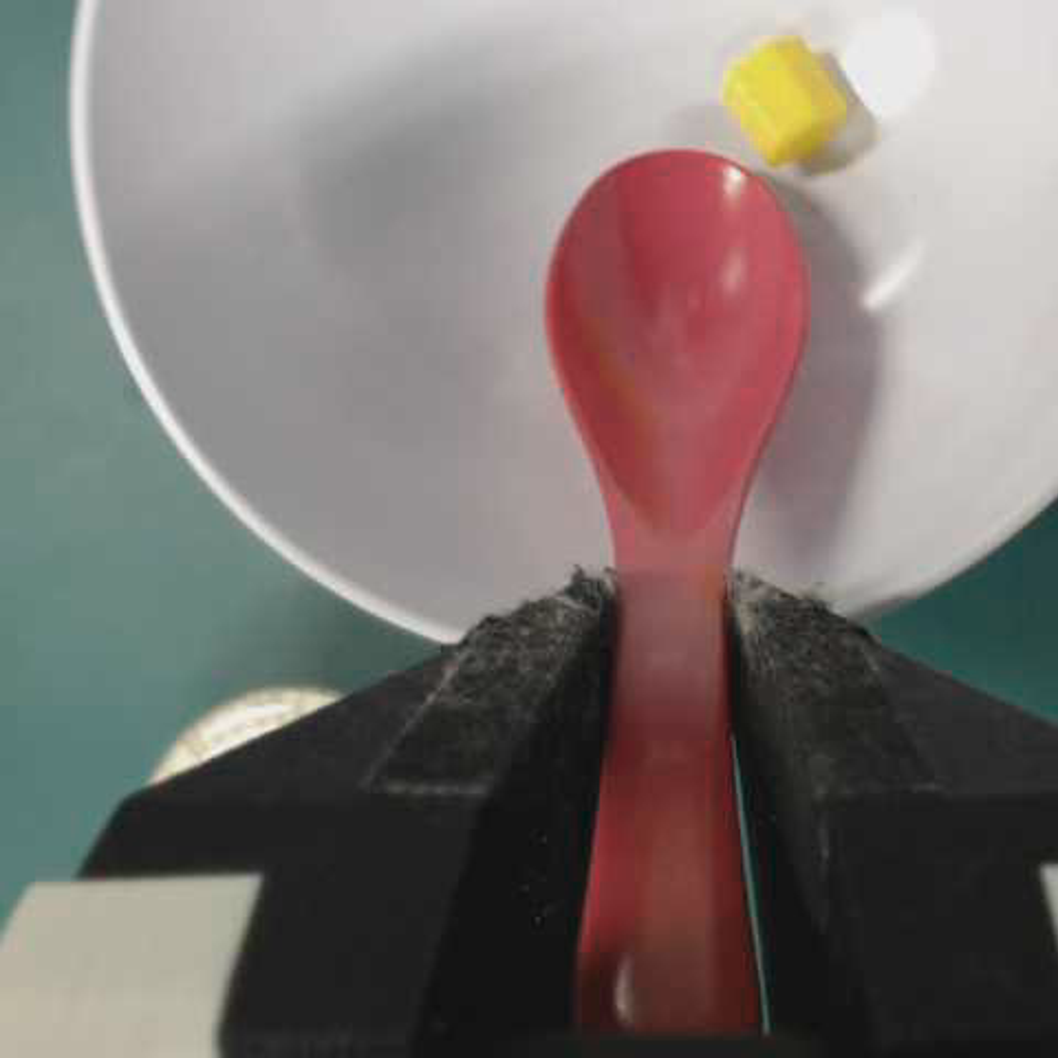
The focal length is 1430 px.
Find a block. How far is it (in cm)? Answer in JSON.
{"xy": [787, 100], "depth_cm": 20.4}
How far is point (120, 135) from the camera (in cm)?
18.1
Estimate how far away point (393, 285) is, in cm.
21.2
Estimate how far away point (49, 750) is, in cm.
27.6
